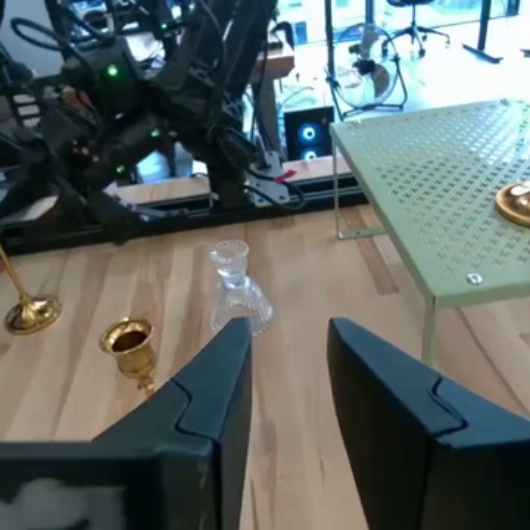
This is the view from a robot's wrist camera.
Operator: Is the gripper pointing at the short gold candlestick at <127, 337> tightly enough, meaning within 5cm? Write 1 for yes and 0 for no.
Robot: 0
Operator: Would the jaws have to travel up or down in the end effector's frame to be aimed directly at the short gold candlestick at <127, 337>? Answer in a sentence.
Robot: In the gripper's own frame, pointing straight at the short gold candlestick at <127, 337> requires the gripper to move down.
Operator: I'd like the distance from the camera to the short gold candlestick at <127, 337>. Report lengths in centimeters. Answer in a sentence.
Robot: Seen from the camera, the short gold candlestick at <127, 337> lies at a depth of 29.5cm.
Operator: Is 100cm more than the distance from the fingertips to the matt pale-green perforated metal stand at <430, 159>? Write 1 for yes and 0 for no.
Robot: 1
